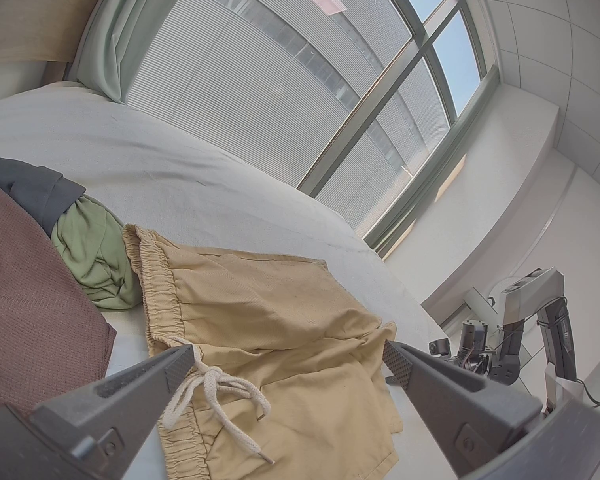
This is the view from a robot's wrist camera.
the spot at pixel (332, 308) z-depth ... 375 millimeters
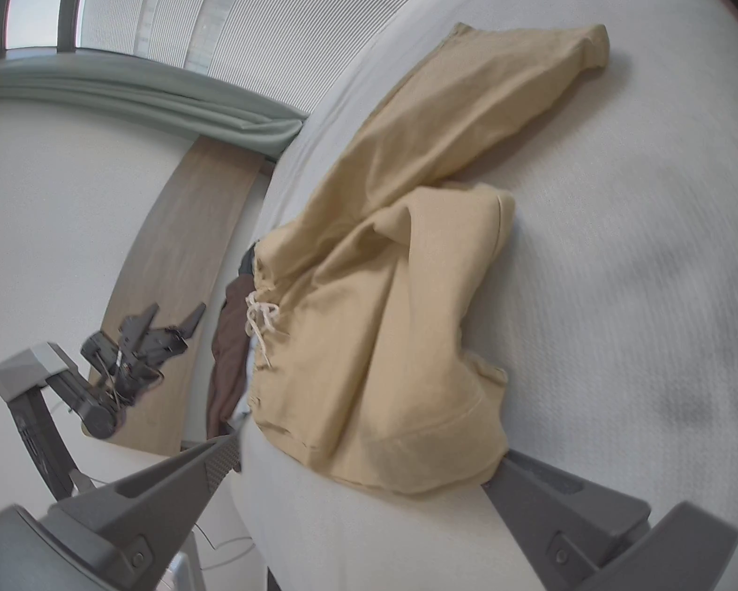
the spot at pixel (246, 220) z-depth ... 1046 millimeters
